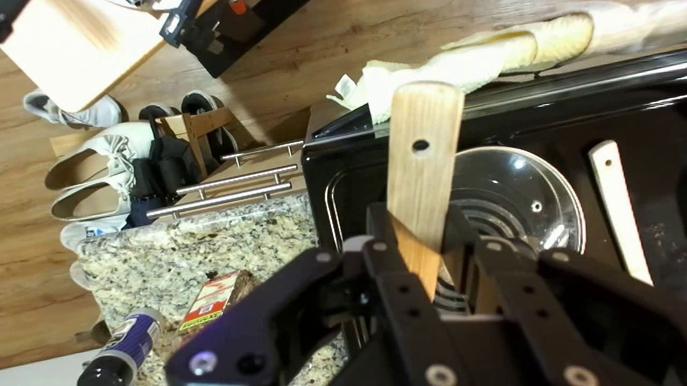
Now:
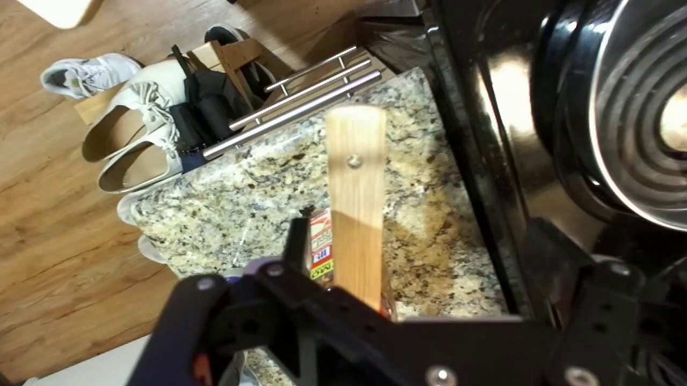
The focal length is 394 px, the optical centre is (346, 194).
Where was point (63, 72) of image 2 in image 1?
[46, 98]
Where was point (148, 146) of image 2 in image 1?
[105, 185]
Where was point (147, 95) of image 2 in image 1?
[117, 146]
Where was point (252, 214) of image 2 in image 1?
[169, 269]
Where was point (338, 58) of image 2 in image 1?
[287, 147]
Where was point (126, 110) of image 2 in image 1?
[95, 153]
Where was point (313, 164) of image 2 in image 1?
[222, 243]
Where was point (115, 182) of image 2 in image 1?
[66, 209]
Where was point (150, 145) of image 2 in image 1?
[107, 185]
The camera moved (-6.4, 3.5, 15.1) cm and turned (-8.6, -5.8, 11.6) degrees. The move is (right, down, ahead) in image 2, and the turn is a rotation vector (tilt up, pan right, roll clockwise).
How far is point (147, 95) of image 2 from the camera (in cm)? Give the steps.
In image 1: (117, 146)
Lens distortion: small
Without the rotation = (117, 146) rotated by (8.6, 5.8, -11.6) degrees = (153, 131)
Parallax in y = 131 - 95 = 36 px
Pixels from centre = 131 - 194 = -63 px
Depth = (focal length * move down - pixels from centre * move ahead) / parallax = (394 * 3.5 - (-63) * 15.1) / 36 = (1379 - (-951.3)) / 36 = 2330.3 / 36 = 64.7 cm
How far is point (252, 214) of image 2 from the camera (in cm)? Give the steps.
In image 1: (169, 269)
Lens distortion: small
Without the rotation = (169, 269) rotated by (8.6, 5.8, -11.6) degrees = (230, 236)
Parallax in x = 230 - 252 = -22 px
Pixels from centre = 230 - 346 = -116 px
Depth = (focal length * move right - pixels from centre * move ahead) / parallax = (394 * (-6.4) - (-116) * 15.1) / (-22) = (-2521.6 - (-1751.6)) / (-22) = -770 / (-22) = 35.0 cm
